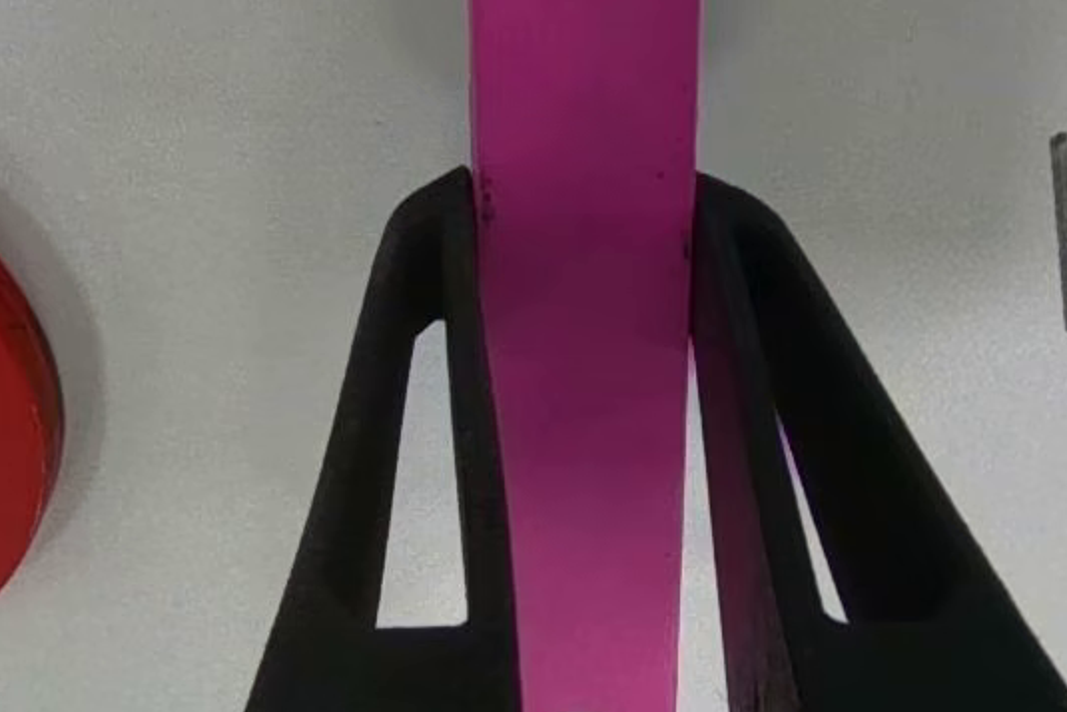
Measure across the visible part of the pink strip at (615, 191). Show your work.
True span ≈ 2.0 cm
Edge pixels: (475, 191), (695, 191)
Span in pixels = 695 − 475 = 220 px
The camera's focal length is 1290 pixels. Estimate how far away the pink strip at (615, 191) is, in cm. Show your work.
Distance from the camera = focal length × true span / span in pixels = 1290 × 2.0 / 220 = 11.7 cm
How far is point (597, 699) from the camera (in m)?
0.134
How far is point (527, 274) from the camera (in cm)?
11.9
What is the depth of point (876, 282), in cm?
14.3
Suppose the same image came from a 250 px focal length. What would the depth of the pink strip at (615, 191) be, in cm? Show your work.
Distance from the camera = focal length × true span / span in pixels = 250 × 2.0 / 220 = 2.3 cm
